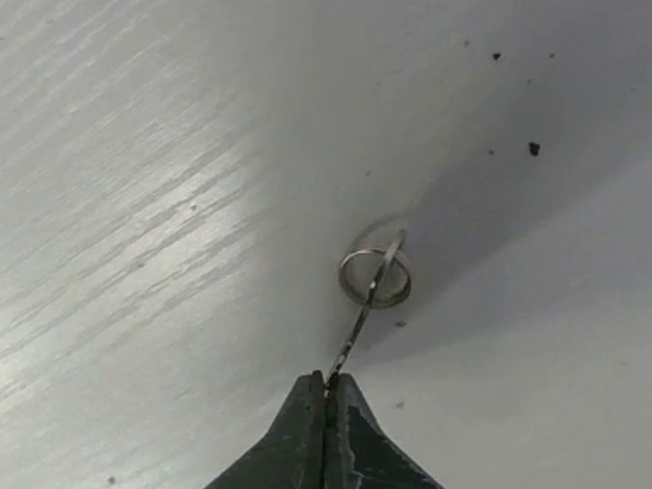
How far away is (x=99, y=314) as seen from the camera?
0.153 metres

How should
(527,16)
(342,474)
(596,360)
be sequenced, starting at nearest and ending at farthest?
1. (342,474)
2. (527,16)
3. (596,360)

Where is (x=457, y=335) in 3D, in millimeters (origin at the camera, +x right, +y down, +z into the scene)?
(27, 19, 152)

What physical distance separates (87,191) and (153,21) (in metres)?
0.035

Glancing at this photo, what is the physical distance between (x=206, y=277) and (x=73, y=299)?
1.12 inches

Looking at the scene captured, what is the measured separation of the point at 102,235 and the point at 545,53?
0.089 m

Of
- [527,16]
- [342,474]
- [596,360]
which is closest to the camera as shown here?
[342,474]

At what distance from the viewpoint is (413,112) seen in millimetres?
134

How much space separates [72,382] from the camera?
0.160 meters

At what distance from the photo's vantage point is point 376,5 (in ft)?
0.416

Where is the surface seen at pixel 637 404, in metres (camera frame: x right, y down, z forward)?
(0.069, 0.035, 0.158)

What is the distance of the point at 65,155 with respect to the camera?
0.456 ft

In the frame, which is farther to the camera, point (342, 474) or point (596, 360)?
point (596, 360)

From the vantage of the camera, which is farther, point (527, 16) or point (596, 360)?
point (596, 360)

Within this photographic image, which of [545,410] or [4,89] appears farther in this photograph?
[545,410]

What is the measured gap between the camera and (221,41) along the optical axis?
13.0 centimetres

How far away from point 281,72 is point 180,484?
9.9 cm

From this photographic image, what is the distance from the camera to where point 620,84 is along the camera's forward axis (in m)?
0.131

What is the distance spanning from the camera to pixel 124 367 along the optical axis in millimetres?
158

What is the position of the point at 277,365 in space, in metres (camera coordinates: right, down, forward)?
(-0.010, 0.026, 0.157)

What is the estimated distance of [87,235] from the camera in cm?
14.5

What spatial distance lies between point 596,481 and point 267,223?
99mm
